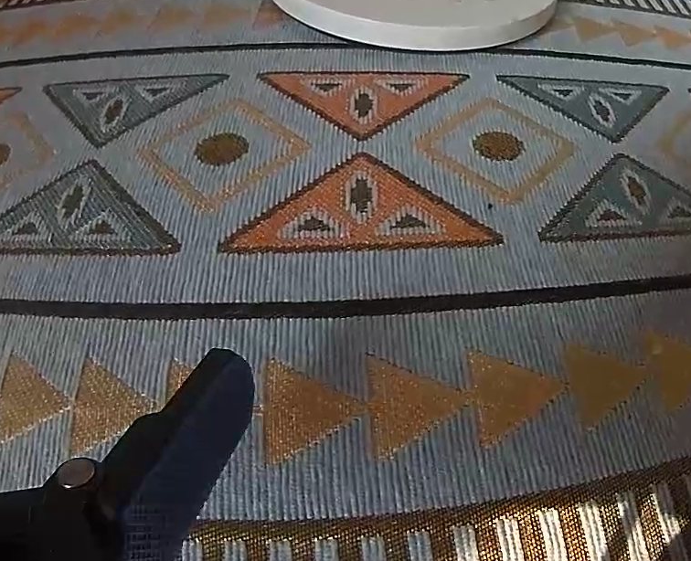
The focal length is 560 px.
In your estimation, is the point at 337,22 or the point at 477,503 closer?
the point at 477,503

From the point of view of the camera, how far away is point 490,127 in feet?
0.661

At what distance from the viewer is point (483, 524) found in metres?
0.123

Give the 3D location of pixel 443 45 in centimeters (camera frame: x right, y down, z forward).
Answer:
(3.9, -9.9, 22.0)

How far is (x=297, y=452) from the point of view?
135 mm

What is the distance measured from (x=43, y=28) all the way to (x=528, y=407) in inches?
11.07

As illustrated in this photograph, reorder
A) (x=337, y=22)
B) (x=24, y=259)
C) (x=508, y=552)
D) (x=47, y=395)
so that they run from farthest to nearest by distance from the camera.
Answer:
1. (x=337, y=22)
2. (x=24, y=259)
3. (x=47, y=395)
4. (x=508, y=552)

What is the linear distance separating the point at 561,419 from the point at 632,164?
0.367 ft

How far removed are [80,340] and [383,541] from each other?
0.097 metres

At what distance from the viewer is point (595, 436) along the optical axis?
0.440ft

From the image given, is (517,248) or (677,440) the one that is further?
(517,248)

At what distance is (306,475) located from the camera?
131mm

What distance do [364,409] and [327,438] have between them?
0.48 inches

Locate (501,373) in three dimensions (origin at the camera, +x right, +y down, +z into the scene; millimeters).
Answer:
(41, 26, 146)

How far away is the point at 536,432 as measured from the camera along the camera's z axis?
13.6cm

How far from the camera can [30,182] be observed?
18.4 cm

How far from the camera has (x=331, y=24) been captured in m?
0.224
